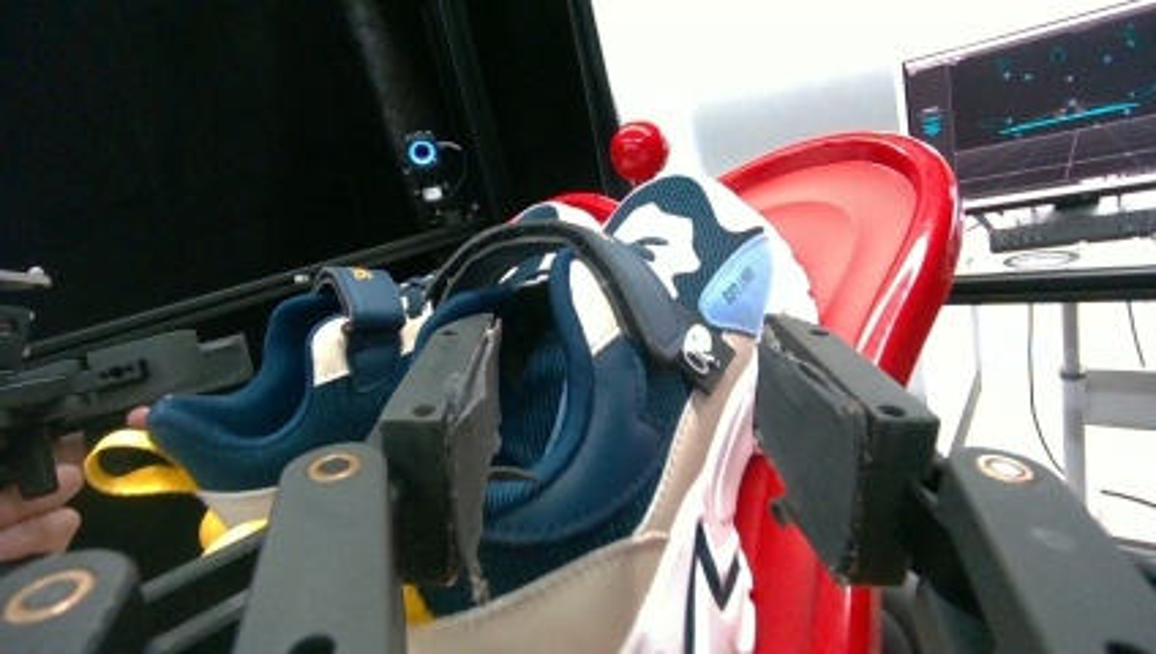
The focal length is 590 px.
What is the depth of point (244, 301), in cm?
108.5
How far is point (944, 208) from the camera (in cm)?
20.9
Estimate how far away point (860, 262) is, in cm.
21.6
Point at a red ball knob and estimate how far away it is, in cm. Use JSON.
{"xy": [642, 151], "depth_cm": 30.9}
